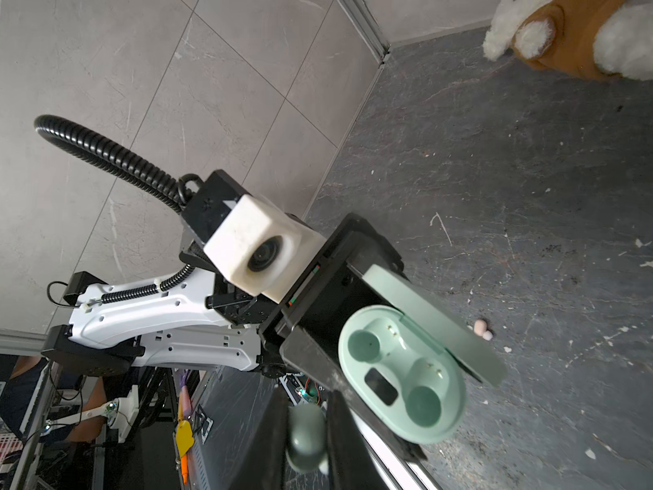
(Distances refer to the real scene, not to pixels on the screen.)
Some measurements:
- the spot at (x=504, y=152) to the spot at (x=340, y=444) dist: 21 inches
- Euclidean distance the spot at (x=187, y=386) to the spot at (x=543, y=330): 40 inches
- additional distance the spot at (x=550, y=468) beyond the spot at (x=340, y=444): 10 inches
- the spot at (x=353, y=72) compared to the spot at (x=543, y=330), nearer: the spot at (x=543, y=330)
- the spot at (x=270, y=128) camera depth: 28 inches
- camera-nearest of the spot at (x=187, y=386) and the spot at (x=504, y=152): the spot at (x=504, y=152)
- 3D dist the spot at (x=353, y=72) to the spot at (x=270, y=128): 12 inches
